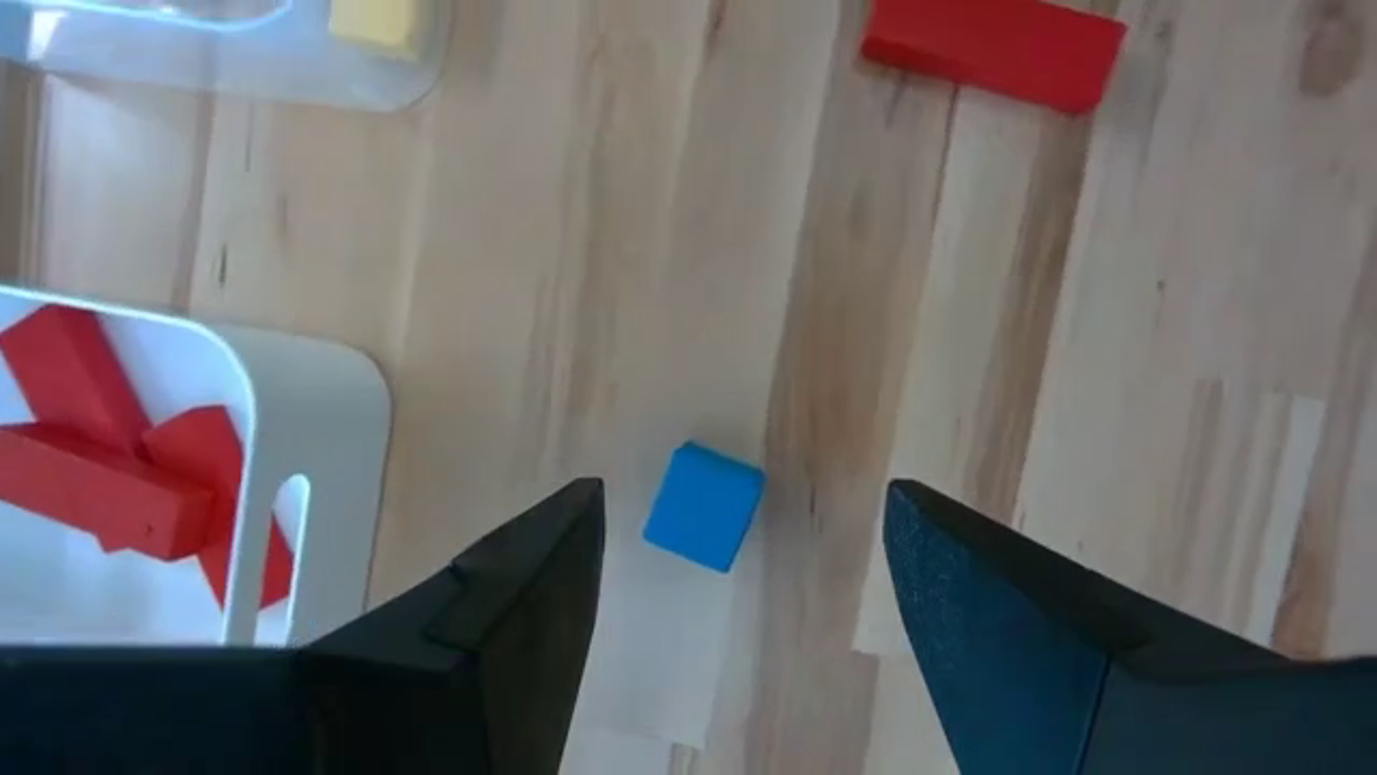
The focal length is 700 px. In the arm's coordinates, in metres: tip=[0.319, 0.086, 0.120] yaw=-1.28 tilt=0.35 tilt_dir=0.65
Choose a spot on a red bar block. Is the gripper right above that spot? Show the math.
Red bar block: pixel (78, 483)
Where the gripper would land: (774, 441)
Offset right in the image: about -0.237 m
Offset up in the image: about -0.014 m
Image right, in the arm's axes = (cos(yaw), sin(yaw)) = (cos(-1.28), sin(-1.28)) = (0.287, -0.958)
Image up, in the arm's axes = (-sin(yaw), cos(yaw)) = (0.958, 0.287)
Move = offset right * image right + offset up * image up = -0.237 * (0.287, -0.958) + (-0.014) * (0.958, 0.287) = (-0.081, 0.223) m
New position = tip + move = (0.319, 0.086) + (-0.081, 0.223) = (0.238, 0.309) m
Distance to move = sqrt((-0.081)^2 + 0.223^2) = 0.237 m
Lined up (within 0.02 m)? 0.237 >= 0.02, so no
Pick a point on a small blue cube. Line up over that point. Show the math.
Small blue cube: pixel (715, 485)
Where the gripper would land: (774, 441)
Offset right in the image: about -0.018 m
Offset up in the image: about -0.011 m
Image right, in the arm's axes = (cos(yaw), sin(yaw)) = (cos(-1.28), sin(-1.28)) = (0.287, -0.958)
Image up, in the arm's axes = (-sin(yaw), cos(yaw)) = (0.958, 0.287)
Move = offset right * image right + offset up * image up = -0.018 * (0.287, -0.958) + (-0.011) * (0.958, 0.287) = (-0.016, 0.014) m
New position = tip + move = (0.319, 0.086) + (-0.016, 0.014) = (0.303, 0.100) m
Distance to move = sqrt((-0.016)^2 + 0.014^2) = 0.021 m
Lined up before the move (within 0.02 m)? 0.021 >= 0.02, so no
